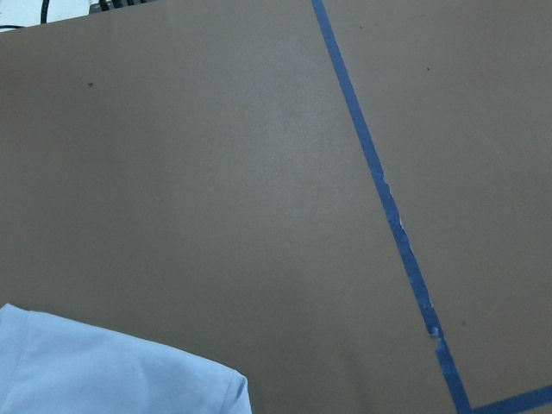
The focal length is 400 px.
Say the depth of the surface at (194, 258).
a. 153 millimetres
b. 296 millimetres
b.
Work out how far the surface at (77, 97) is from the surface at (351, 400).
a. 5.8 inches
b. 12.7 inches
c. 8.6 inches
b.
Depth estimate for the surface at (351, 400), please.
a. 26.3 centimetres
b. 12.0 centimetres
a.
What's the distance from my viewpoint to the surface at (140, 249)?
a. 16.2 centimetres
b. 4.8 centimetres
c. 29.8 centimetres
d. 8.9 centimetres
c.
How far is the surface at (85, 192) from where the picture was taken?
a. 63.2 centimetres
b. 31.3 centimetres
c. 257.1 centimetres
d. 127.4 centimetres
b.
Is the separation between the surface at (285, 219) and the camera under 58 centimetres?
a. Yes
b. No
a.
